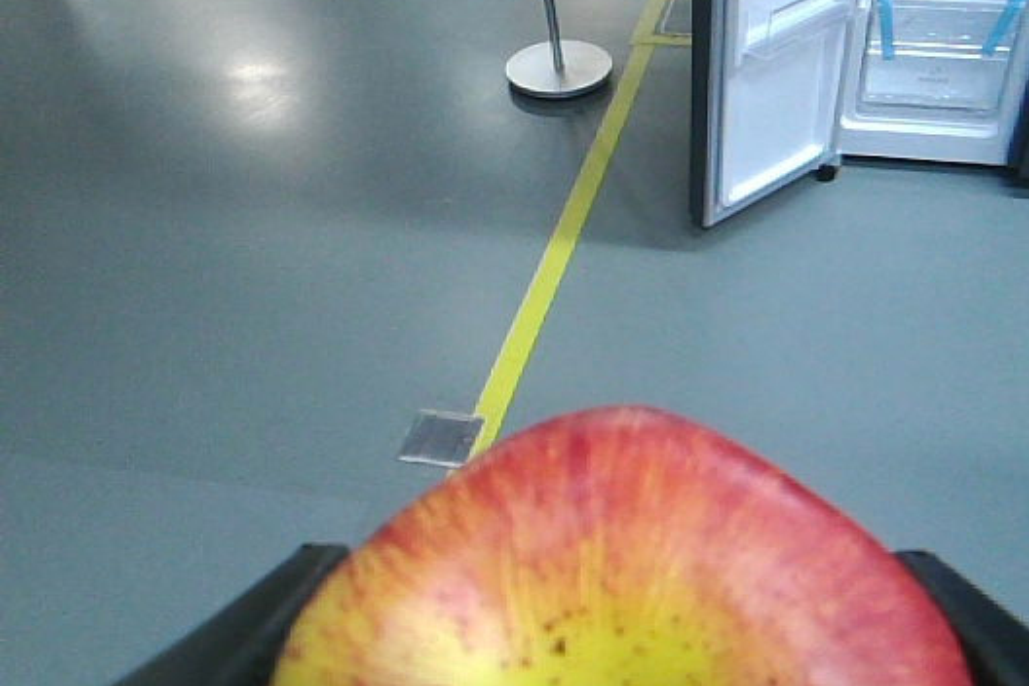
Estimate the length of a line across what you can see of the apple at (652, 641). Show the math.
Physical size ≈ 6.4 cm
Edges: (287, 641), (955, 641)
Apparent size = 955 - 287 = 668 px
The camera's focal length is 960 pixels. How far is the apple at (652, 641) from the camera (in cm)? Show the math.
Distance from the camera = focal length · physical size / apparent size = 960 · 6.4 / 668 = 9.2 cm
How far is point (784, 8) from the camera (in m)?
1.70
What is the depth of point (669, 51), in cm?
259.0
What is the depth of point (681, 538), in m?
0.09
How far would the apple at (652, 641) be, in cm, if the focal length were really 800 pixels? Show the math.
Distance from the camera = focal length · physical size / apparent size = 800 · 6.4 / 668 = 7.7 cm
